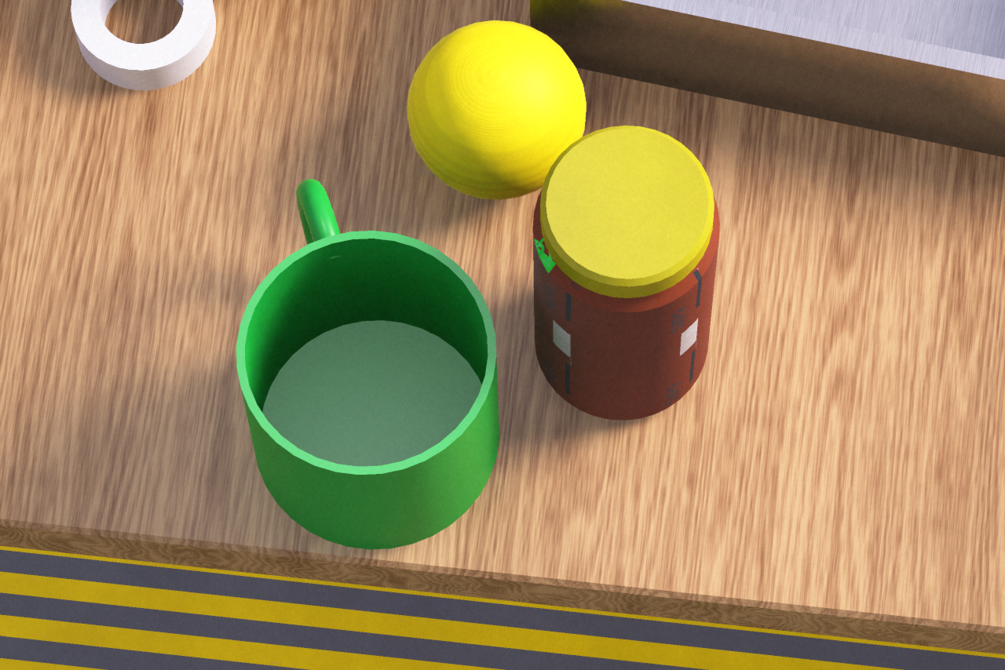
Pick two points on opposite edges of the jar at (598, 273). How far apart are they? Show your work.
Physical size ~ 6.3 cm
Edge pixels: (533, 273), (714, 273)
Size in pixels = 714 - 533 = 181 px
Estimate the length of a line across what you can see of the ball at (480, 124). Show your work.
Physical size ~ 6.6 cm
Edge pixels: (439, 178), (549, 37)
Size in pixels = sqrt((549 - 439)**2 + (178 - 37)**2) = 179 px
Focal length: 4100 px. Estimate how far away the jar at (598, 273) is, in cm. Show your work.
Distance from the camera = focal length * physical size / size in pixels = 4100 * 6.3 / 181 = 142.7 cm
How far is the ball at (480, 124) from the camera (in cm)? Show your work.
Distance from the camera = focal length * physical size / size in pixels = 4100 * 6.6 / 179 = 151.2 cm
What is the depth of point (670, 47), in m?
1.529
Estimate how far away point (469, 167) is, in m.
1.501
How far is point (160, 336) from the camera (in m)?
1.530
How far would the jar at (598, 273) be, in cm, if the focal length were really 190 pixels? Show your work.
Distance from the camera = focal length * physical size / size in pixels = 190 * 6.3 / 181 = 6.6 cm
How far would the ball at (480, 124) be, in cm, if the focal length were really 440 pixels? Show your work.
Distance from the camera = focal length * physical size / size in pixels = 440 * 6.6 / 179 = 16.2 cm
